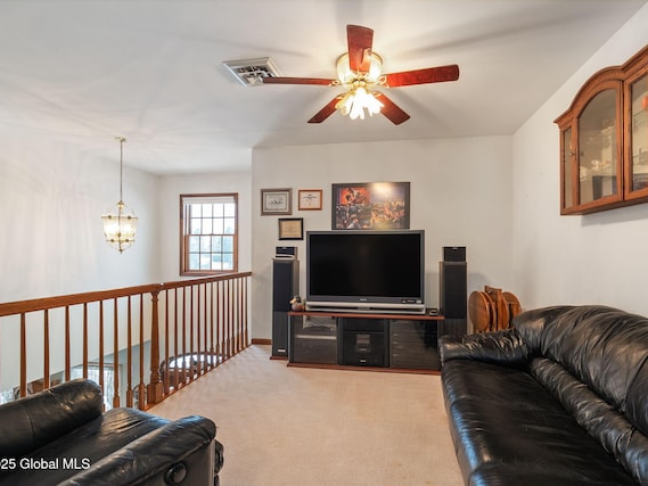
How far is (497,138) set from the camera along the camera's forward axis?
3.81 meters

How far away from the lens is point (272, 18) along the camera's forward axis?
187cm

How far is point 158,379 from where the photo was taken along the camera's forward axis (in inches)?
108

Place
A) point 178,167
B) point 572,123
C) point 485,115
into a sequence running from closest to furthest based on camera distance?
point 572,123 → point 485,115 → point 178,167

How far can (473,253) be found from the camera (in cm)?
387

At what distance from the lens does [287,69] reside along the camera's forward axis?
2437mm

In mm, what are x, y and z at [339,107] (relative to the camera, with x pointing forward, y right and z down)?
(2224, 108, -890)

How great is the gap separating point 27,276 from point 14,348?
81 cm

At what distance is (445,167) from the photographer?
12.9 ft

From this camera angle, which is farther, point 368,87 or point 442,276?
point 442,276

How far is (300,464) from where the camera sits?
6.39 ft

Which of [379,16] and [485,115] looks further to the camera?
[485,115]

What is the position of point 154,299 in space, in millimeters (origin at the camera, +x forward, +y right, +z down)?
(2795, -1362, 458)

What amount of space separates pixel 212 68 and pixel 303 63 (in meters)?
0.65

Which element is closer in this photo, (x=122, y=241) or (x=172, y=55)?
(x=172, y=55)

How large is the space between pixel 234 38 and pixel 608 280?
2757mm

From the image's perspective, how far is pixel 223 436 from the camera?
2259 mm

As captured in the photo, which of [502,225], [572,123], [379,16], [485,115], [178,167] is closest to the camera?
[379,16]

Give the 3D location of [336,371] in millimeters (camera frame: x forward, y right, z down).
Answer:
(3426, 132, 1300)

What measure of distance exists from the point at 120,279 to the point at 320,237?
11.6 feet

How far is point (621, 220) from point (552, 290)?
3.50ft

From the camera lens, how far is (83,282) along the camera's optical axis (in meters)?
4.75

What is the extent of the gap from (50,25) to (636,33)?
10.7 feet
